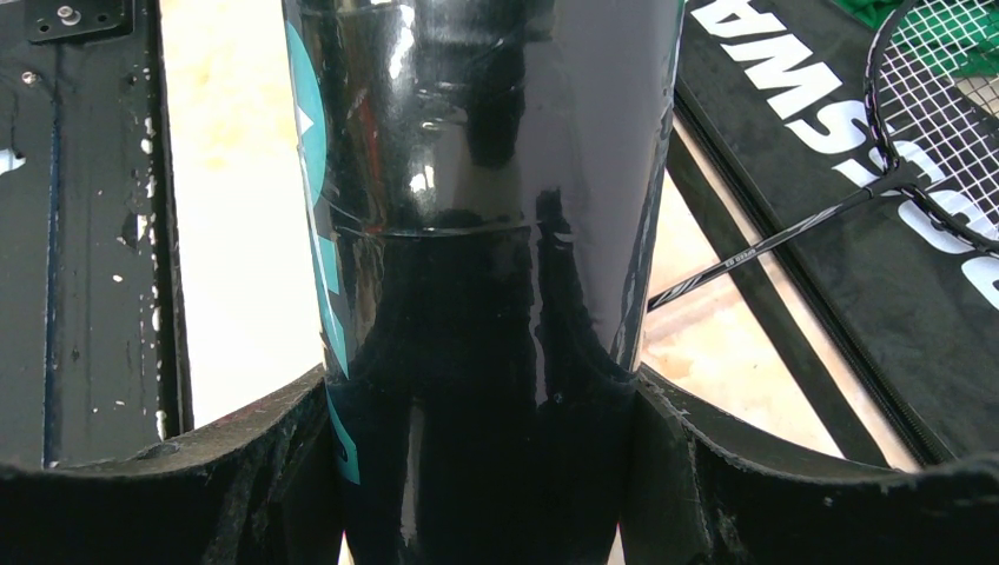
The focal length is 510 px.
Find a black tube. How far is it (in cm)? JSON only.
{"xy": [487, 105], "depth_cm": 6.5}
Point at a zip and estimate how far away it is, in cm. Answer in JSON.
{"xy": [924, 446], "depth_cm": 27.3}
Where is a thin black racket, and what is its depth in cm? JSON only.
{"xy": [931, 75], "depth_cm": 32.8}
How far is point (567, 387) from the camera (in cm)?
8.3
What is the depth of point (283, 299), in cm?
31.2
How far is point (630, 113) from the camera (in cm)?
7.2
